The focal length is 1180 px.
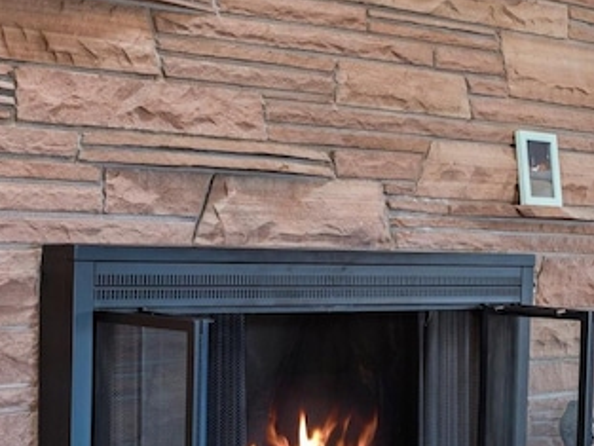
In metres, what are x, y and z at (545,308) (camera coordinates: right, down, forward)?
(0.60, 0.21, 2.86)

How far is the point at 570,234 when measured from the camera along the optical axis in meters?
3.20

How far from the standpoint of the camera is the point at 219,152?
2512 millimetres

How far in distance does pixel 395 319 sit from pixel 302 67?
644 millimetres

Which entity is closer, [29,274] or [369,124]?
[29,274]

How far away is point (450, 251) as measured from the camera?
115 inches

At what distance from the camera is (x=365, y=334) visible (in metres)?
2.80

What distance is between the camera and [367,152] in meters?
2.78

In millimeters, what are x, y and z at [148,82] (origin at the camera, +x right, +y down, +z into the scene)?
(-301, -285, 2443)

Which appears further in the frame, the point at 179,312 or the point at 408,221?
the point at 408,221

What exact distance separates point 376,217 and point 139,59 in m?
0.70

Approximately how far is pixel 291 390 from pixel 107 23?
90 cm

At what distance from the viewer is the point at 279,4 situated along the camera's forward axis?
2.64 meters

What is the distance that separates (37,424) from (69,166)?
1.65 feet

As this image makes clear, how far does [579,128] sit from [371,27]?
76cm

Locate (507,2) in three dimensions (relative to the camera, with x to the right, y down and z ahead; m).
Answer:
(0.54, -0.56, 3.08)

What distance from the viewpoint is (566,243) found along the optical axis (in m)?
3.19

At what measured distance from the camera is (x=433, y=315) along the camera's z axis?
113 inches

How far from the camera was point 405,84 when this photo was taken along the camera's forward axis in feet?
9.40
